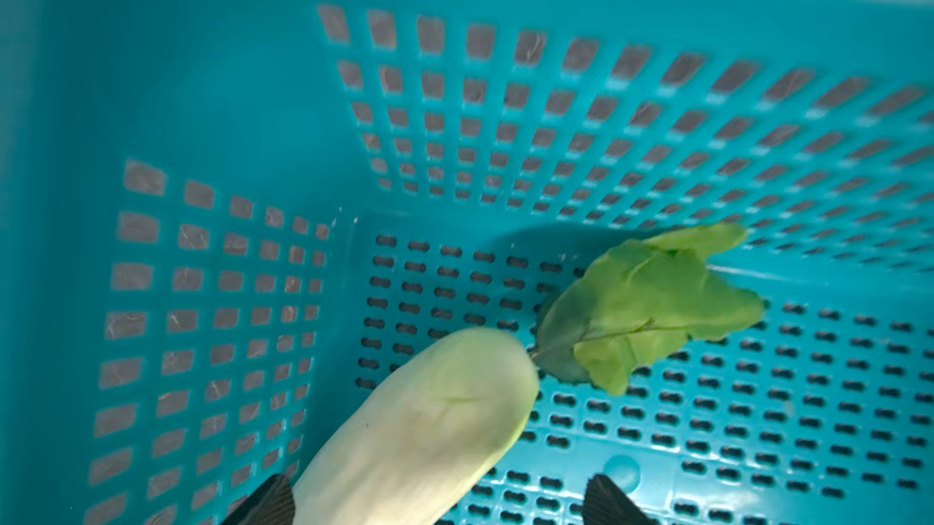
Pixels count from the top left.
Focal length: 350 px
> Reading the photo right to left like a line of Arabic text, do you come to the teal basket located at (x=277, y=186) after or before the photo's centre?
After.
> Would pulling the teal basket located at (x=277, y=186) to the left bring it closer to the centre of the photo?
No.
